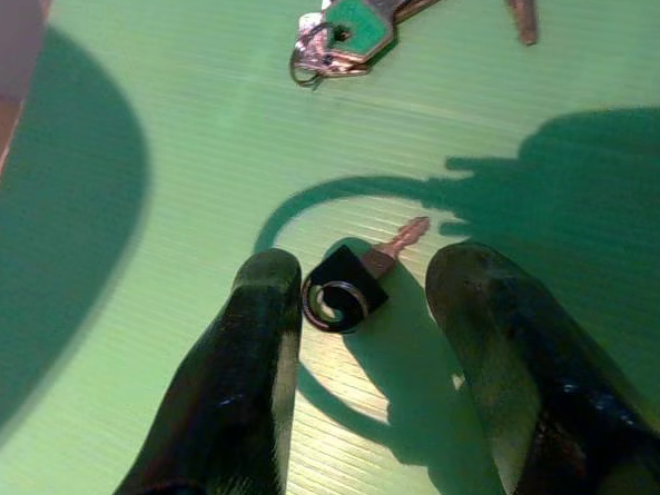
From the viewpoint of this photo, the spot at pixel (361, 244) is 125 mm away.
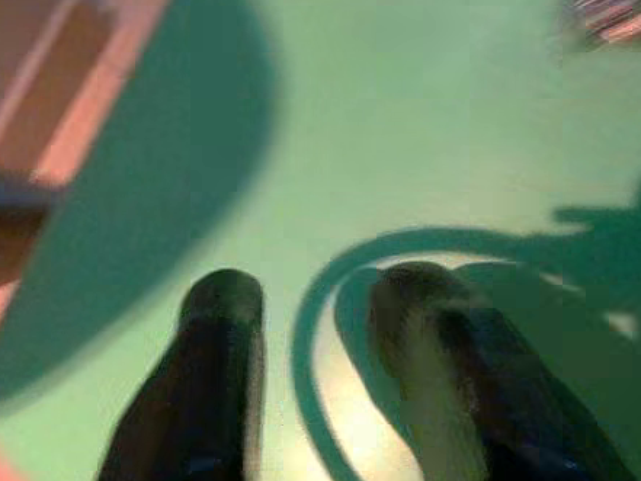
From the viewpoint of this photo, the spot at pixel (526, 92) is 134 mm away.
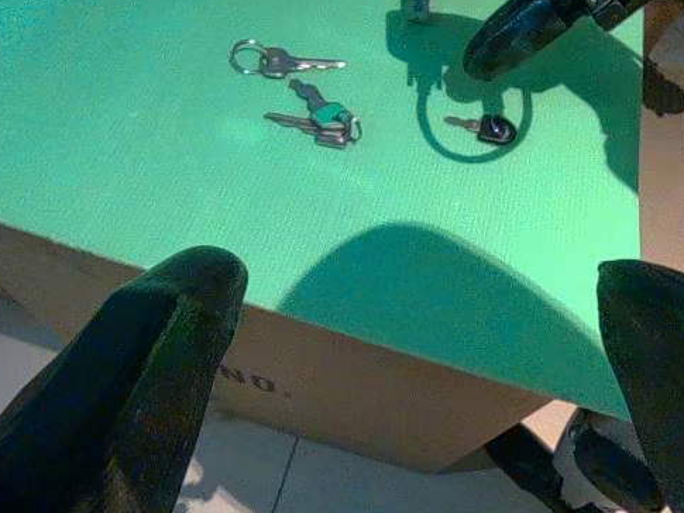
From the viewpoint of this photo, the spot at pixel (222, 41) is 349 mm away.
